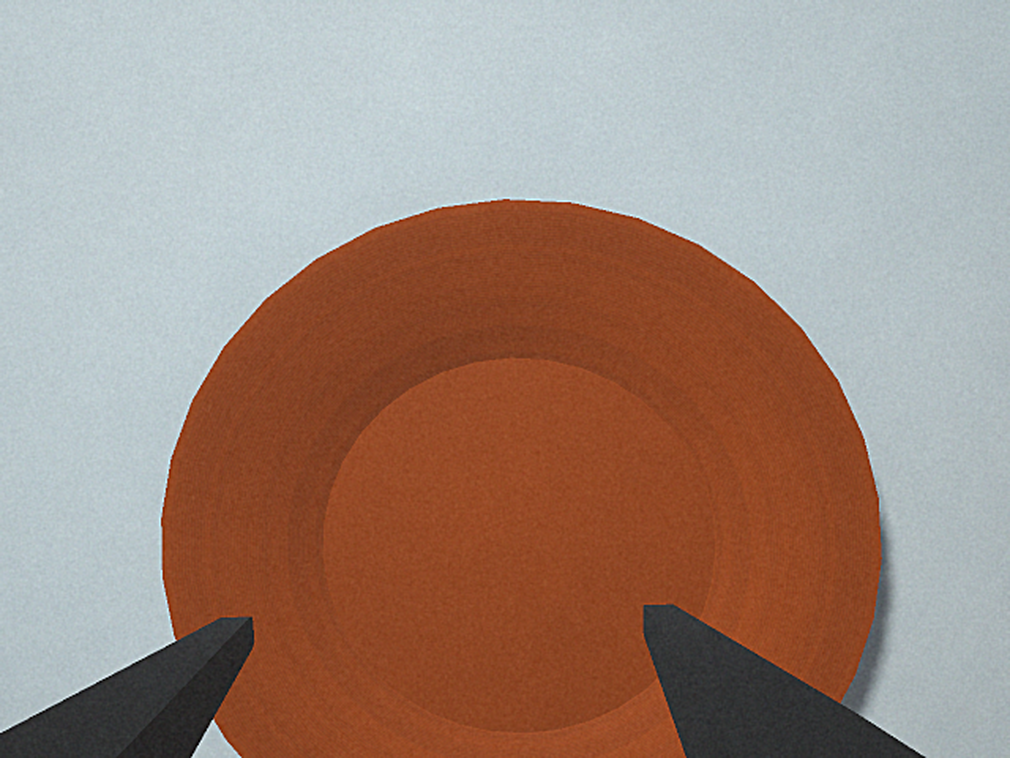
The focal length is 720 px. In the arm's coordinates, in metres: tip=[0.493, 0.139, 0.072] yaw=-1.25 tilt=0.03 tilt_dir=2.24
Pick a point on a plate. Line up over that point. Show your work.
Plate: at (513, 490)
Spot straight below the gripper: (485, 442)
Gap right in the image ≈ 0.010 m
Gap up in the image ≈ -0.018 m
Image right, in the arm's axes = (cos(yaw), sin(yaw)) = (cos(-1.25), sin(-1.25)) = (0.315, -0.949)
Image up, in the arm's axes = (-sin(yaw), cos(yaw)) = (0.949, 0.315)
Move = gap right × image right + gap up × image up = 0.010 × (0.315, -0.949) + (-0.018) × (0.949, 0.315) = (-0.014, -0.015) m
New position = tip + move = (0.493, 0.139) + (-0.014, -0.015) = (0.479, 0.124) m
Distance to move = √((-0.014)² + (-0.015)²) = 0.021 m
Already lined up (within 0.02 m)? 0.021 ≥ 0.02, so no
